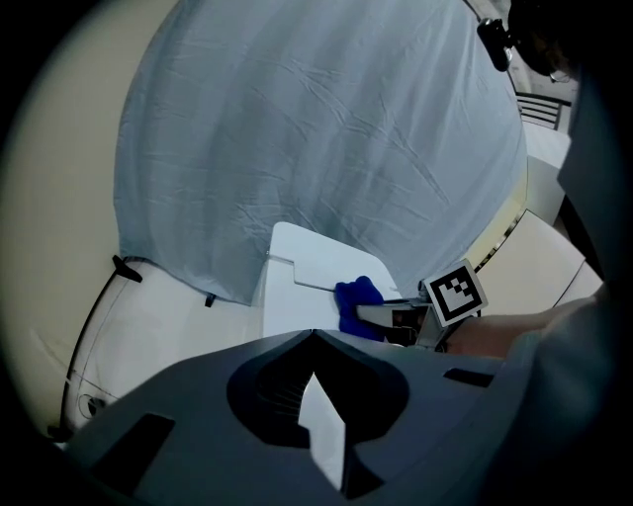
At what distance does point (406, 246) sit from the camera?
1.933 ft

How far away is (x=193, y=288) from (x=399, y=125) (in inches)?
37.48

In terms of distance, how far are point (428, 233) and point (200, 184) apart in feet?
2.892

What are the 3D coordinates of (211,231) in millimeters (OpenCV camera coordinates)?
(-352, -60, 432)

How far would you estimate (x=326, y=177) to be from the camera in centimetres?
41.1

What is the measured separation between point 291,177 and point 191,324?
61.6 cm

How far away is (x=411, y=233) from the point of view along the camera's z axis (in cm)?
56.0

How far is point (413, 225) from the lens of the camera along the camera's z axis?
54.1cm

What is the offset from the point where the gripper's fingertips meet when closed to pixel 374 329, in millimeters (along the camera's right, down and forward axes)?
(84, 77, 108)

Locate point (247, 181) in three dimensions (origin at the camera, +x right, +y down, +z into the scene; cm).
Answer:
(-19.8, -19.5, 38.1)

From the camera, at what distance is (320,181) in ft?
1.360

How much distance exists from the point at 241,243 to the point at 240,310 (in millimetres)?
295

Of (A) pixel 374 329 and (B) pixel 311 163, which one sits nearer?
(A) pixel 374 329

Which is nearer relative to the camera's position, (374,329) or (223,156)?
(374,329)

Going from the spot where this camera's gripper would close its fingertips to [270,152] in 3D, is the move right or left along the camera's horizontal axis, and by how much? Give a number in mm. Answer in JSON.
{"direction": "left", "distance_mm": 136}

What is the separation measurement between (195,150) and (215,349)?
642mm

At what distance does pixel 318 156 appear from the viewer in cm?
37.8

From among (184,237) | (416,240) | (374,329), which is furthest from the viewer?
(416,240)

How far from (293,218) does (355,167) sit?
0.247 metres

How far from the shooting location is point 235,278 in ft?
1.739

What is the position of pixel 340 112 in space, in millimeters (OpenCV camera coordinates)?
(63, -378, 321)

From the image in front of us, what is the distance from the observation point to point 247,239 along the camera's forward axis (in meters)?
0.466

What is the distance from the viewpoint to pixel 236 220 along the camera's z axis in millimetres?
430

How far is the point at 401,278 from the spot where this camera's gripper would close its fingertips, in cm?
71.5

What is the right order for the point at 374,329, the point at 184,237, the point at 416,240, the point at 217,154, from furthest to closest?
the point at 416,240 → the point at 184,237 → the point at 217,154 → the point at 374,329

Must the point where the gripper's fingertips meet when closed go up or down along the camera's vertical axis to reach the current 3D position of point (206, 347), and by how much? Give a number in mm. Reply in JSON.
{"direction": "down", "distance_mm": 288}
